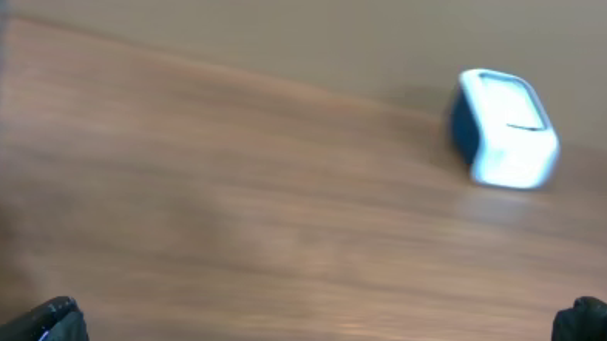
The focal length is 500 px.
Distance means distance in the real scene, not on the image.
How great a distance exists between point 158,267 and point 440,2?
0.448m

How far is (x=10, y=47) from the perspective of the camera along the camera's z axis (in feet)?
1.673

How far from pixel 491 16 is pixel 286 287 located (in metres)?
0.441

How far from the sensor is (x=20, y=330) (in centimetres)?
8.1

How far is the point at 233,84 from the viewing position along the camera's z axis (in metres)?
0.575

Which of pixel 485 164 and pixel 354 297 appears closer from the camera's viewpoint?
pixel 354 297

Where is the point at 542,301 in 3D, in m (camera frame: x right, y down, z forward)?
(0.194, 0.106, 0.400)

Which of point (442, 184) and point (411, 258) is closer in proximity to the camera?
point (411, 258)

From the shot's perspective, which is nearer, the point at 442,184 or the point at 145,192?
the point at 145,192

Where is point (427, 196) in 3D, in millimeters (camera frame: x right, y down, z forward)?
(121, 25, 485)

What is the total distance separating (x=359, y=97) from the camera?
25.07 inches

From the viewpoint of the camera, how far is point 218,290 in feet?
1.068

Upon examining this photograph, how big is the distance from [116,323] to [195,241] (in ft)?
0.270

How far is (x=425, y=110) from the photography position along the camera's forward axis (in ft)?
2.185

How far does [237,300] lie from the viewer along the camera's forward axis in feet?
1.061

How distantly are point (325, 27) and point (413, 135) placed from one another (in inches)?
6.60

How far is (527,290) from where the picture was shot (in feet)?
1.333

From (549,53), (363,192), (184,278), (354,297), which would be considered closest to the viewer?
(184,278)

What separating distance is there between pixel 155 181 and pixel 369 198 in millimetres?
186

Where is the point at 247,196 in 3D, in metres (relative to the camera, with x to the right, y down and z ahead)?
(-0.044, 0.021, 0.413)

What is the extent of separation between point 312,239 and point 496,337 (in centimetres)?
15.0

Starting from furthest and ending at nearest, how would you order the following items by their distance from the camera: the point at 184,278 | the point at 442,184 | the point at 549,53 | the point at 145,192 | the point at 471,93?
the point at 549,53, the point at 471,93, the point at 442,184, the point at 145,192, the point at 184,278

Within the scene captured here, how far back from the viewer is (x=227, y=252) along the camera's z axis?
14.02 inches
